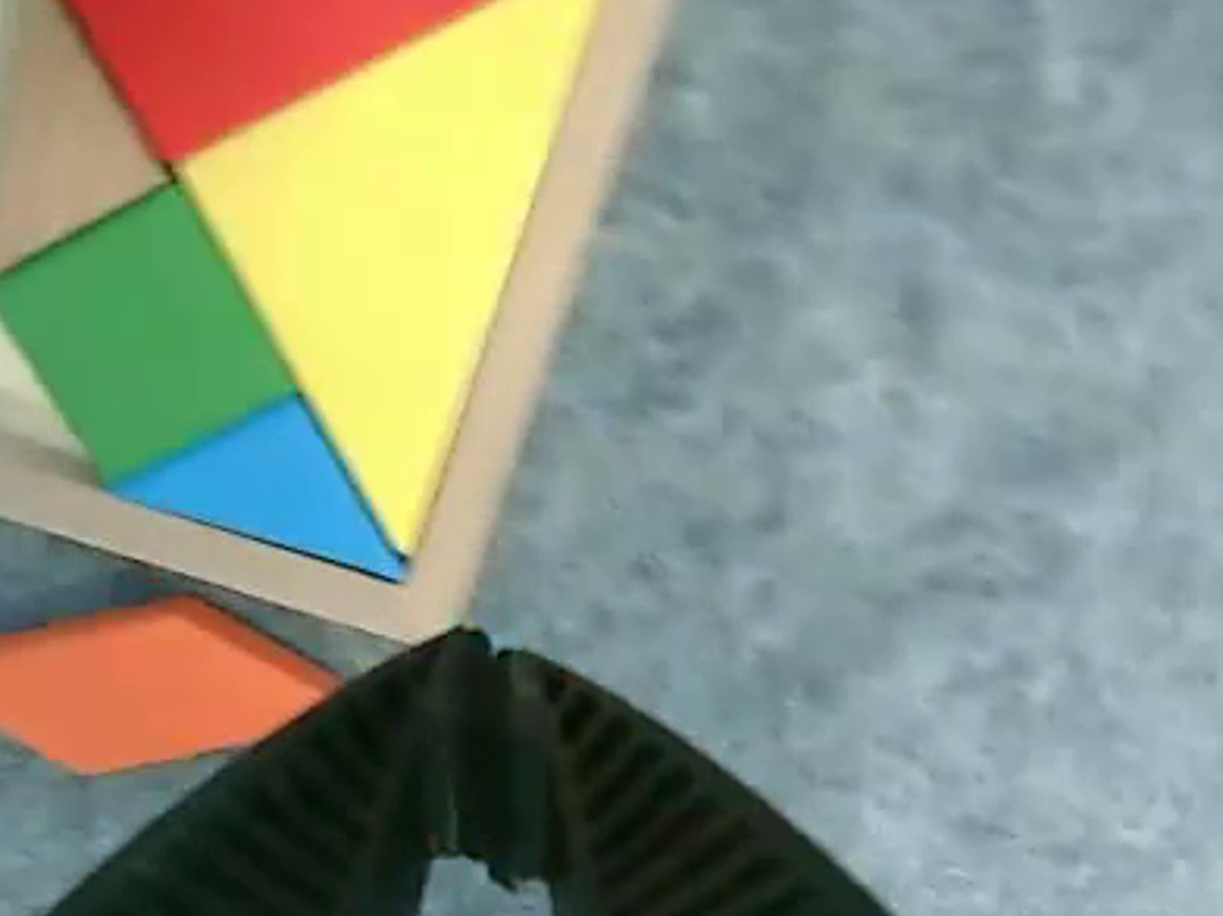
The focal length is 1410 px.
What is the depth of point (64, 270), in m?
0.208
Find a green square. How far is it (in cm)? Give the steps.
Pixel: (142, 332)
Opposite edges: (82, 232), (198, 440)
Size in the image = √((198 - 82)² + (440 - 232)²) = 238 px
Real size ≈ 3.5 cm
Depth = focal length · real size / size in the image = 1410 · 3.5 / 238 = 20.7 cm
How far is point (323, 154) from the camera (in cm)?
20.0
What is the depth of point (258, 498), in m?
0.218
